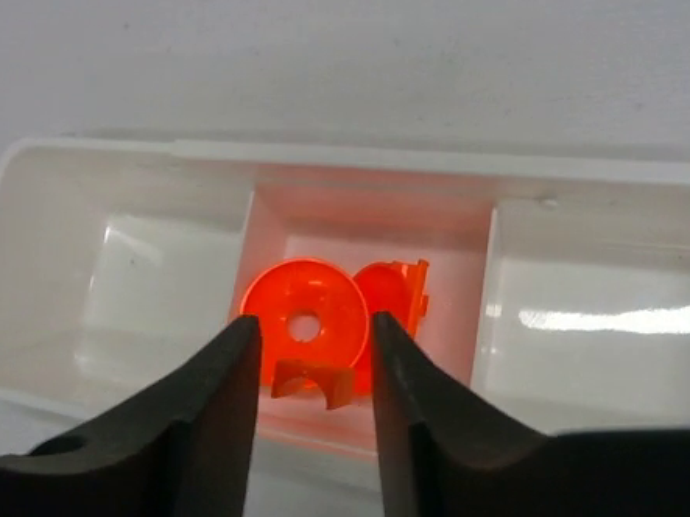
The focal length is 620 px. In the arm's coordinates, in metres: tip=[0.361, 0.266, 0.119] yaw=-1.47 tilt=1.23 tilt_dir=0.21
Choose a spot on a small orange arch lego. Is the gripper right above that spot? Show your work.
Small orange arch lego: at (310, 379)
Spot straight below the gripper: (400, 374)
Gap right in the image ≈ -0.027 m
Gap up in the image ≈ -0.003 m
Image right, in the arm's axes = (cos(yaw), sin(yaw)) = (cos(-1.47), sin(-1.47)) = (0.101, -0.995)
Image up, in the arm's axes = (-sin(yaw), cos(yaw)) = (0.995, 0.101)
Move = gap right × image right + gap up × image up = -0.027 × (0.101, -0.995) + (-0.003) × (0.995, 0.101) = (-0.006, 0.027) m
New position = tip + move = (0.361, 0.266) + (-0.006, 0.027) = (0.355, 0.293) m
Length of the move = √((-0.006)² + 0.027²) = 0.028 m
Lined up (within 0.02 m)? 0.028 ≥ 0.02, so no
